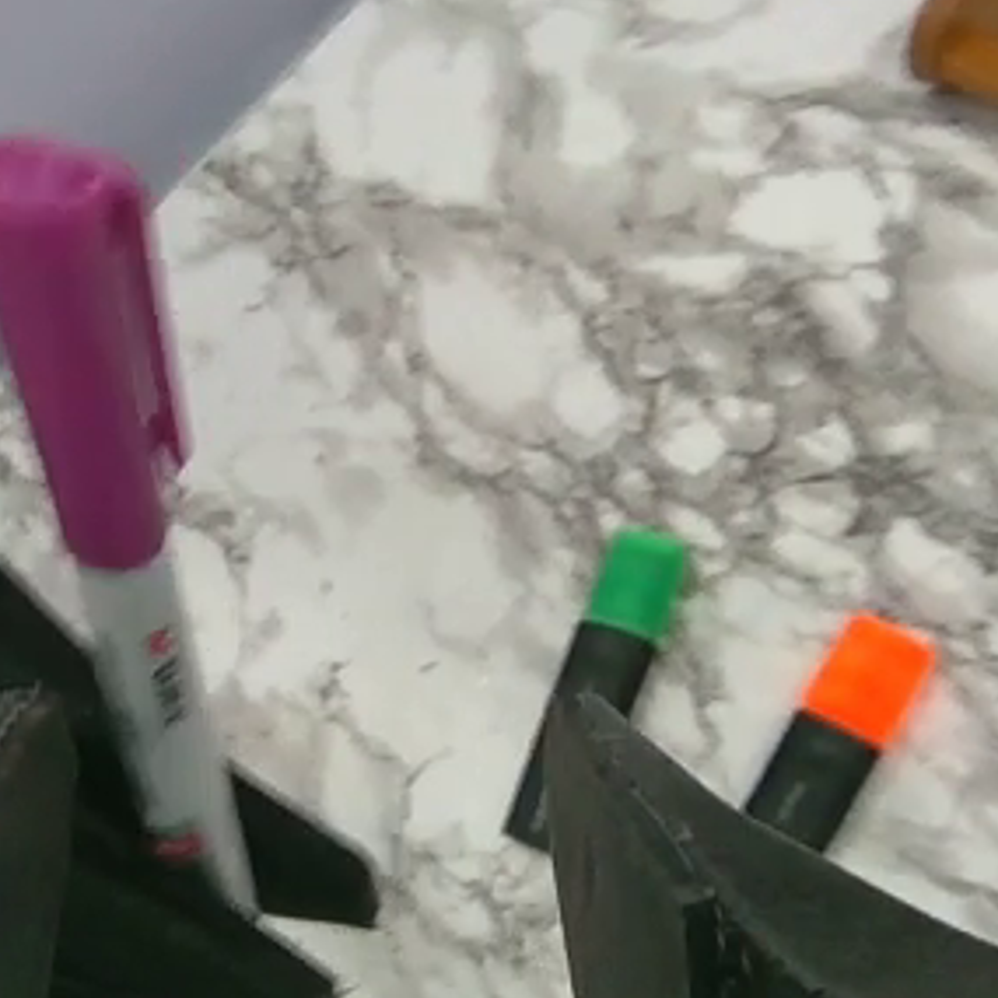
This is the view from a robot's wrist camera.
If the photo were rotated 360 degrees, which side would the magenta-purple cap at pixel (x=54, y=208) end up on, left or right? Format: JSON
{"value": "left"}
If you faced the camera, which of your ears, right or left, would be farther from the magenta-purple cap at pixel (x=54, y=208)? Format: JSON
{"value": "left"}
